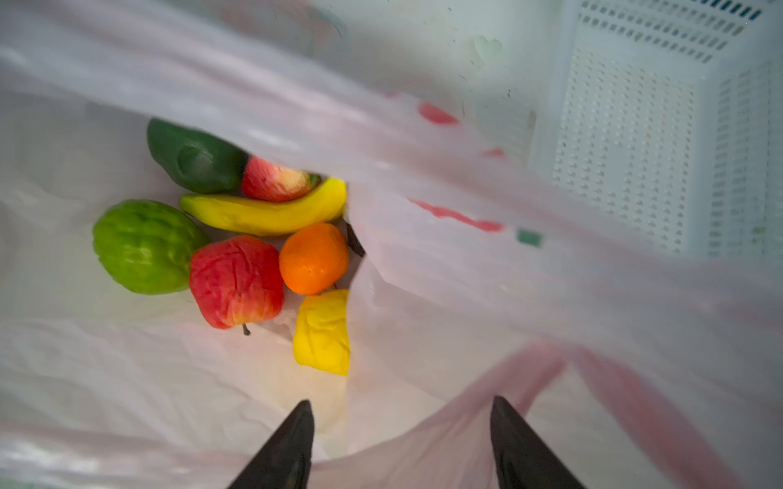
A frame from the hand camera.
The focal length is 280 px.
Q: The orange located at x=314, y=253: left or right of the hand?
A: Going by the photo, left.
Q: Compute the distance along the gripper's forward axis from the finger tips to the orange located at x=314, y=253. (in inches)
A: I'd say 4.9 in.
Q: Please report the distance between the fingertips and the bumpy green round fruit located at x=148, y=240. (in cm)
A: roughly 21.3 cm
